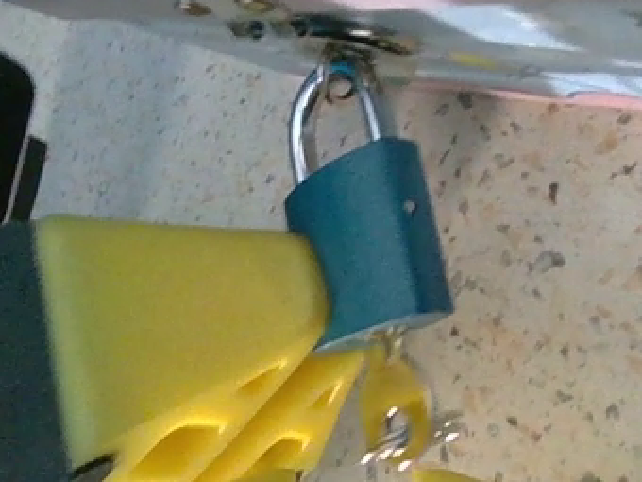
[request] distance between the padlock at <372, 244> and the surface at <180, 458>? No need to be exact. Reply in plain English.
[reply] The vector from the padlock at <372, 244> to the surface at <180, 458> has a length of 4 centimetres.
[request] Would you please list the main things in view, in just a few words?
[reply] Blue padlock, yellow-topped key, yellow gripper fingers, speckled surface
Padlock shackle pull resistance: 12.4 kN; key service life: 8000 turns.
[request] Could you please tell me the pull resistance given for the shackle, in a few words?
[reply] 12.4 kN
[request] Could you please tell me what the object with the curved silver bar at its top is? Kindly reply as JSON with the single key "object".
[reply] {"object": "padlock"}
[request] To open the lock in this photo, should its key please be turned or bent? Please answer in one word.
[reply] Turned
